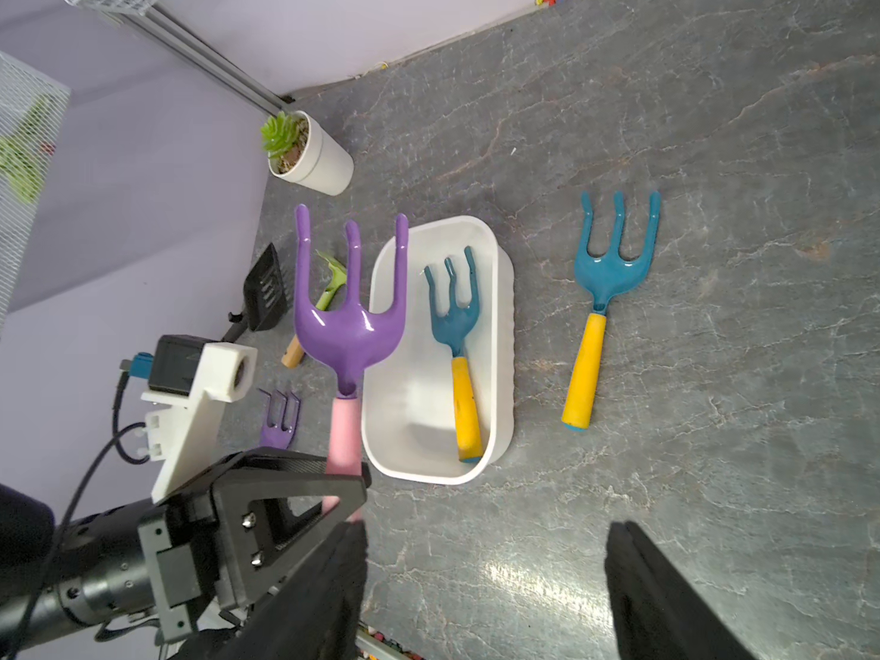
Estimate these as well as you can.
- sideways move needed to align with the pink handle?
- It comes to 3.4 in to the left.
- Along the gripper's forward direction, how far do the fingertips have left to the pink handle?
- Looks like 5.5 in.
